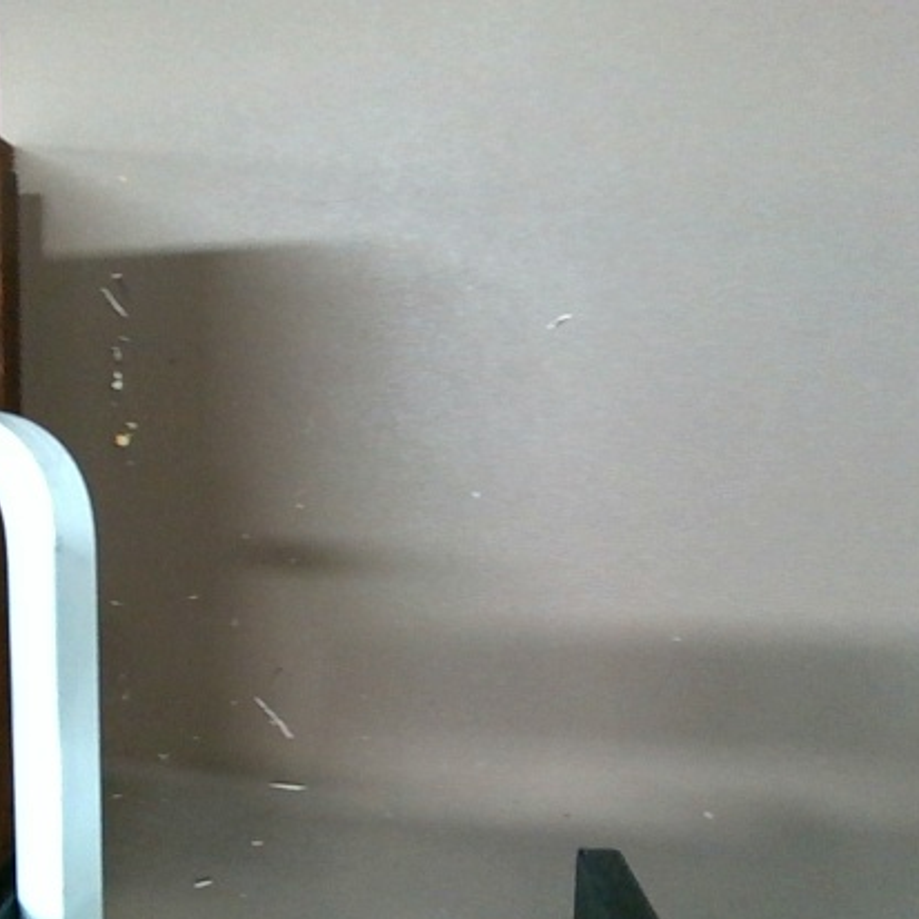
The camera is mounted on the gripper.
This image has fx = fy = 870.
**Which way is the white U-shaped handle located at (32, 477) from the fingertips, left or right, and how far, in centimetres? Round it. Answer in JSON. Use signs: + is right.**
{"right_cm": -4}

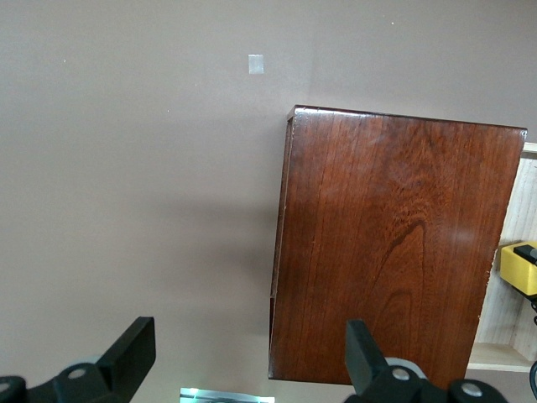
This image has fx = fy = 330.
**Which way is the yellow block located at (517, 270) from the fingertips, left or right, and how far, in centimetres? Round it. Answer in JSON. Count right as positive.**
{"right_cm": 34}

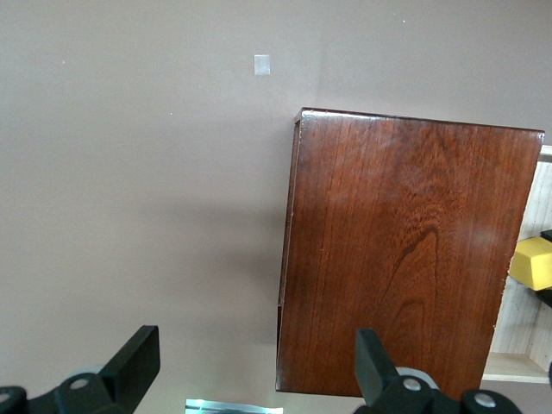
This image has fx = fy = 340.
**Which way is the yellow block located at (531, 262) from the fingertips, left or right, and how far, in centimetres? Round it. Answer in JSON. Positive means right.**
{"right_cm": 33}

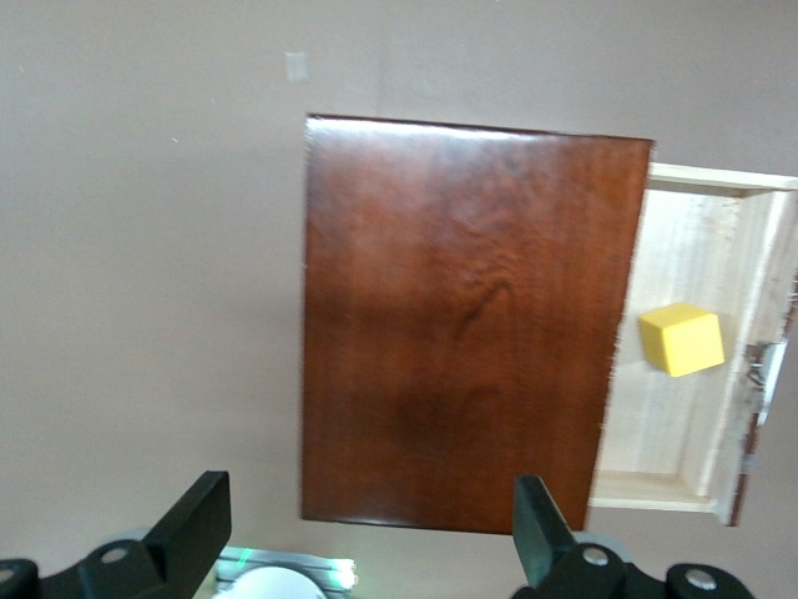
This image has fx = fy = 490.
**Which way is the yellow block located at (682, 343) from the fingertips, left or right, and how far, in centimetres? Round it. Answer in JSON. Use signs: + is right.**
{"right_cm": 26}

